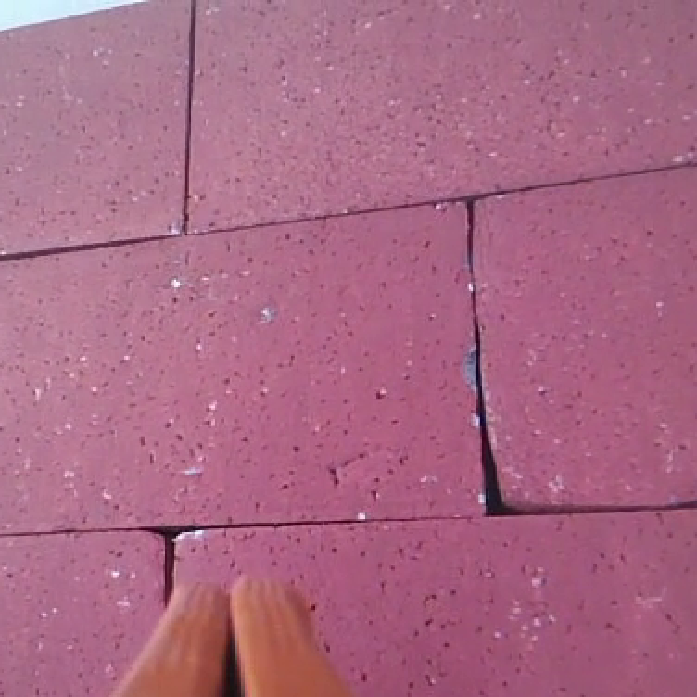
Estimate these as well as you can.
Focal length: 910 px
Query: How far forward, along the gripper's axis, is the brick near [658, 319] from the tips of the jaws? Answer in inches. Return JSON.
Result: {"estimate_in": 7.6}
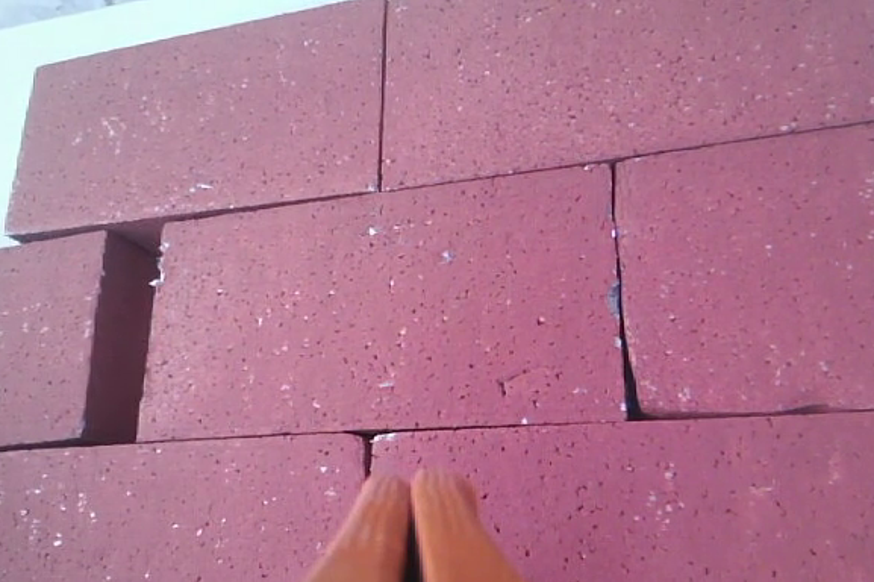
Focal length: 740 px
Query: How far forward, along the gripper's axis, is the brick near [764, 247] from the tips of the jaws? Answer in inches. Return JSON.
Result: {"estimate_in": 7.7}
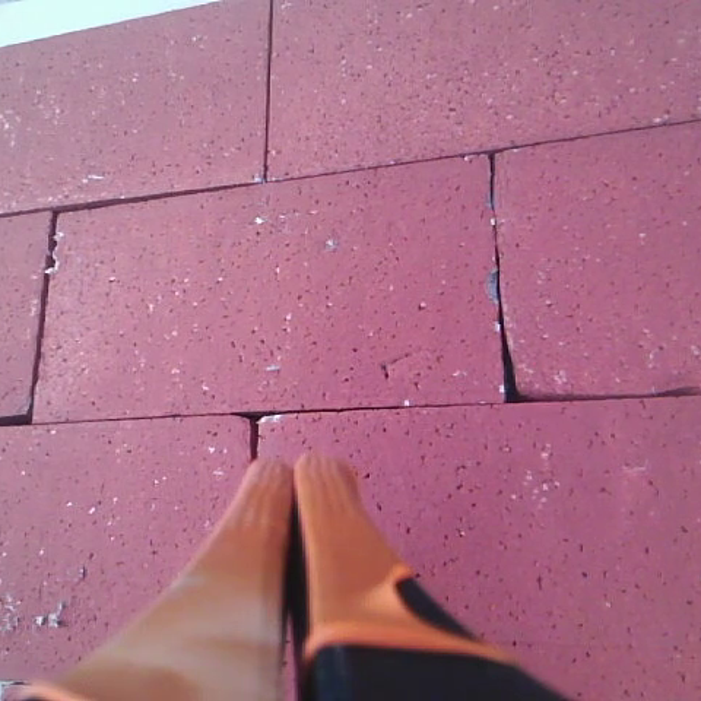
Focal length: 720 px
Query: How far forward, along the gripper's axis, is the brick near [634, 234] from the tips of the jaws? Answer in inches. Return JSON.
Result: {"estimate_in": 7.7}
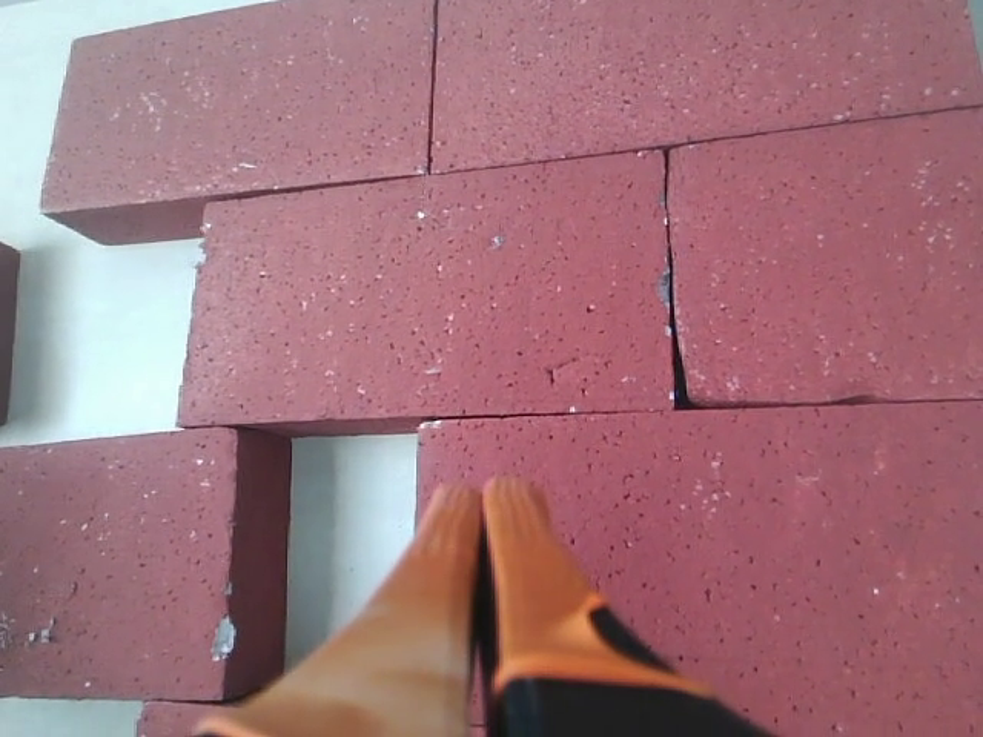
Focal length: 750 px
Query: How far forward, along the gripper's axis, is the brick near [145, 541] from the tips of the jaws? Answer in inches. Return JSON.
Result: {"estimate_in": 8.0}
